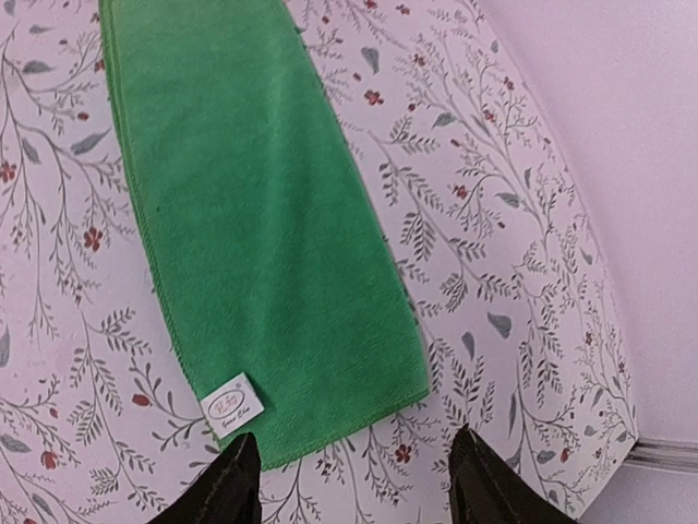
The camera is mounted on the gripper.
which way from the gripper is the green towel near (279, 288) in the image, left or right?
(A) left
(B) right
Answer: A
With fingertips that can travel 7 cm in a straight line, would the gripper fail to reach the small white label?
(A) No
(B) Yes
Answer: B
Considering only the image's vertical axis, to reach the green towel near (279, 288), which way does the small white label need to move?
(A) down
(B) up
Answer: B
